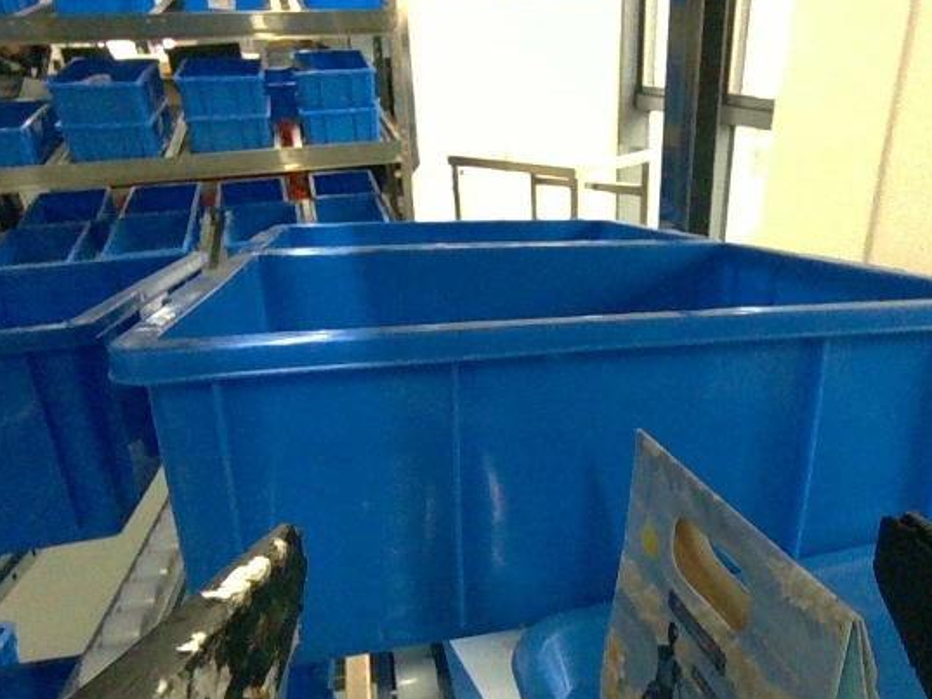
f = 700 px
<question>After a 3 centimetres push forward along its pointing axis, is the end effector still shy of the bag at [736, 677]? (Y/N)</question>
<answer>Y.</answer>
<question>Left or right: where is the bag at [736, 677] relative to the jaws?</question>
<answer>Right.</answer>
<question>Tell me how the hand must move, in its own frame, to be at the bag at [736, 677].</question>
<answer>Right by 4.8 centimetres, then down by 10.2 centimetres, then forward by 5.4 centimetres.</answer>
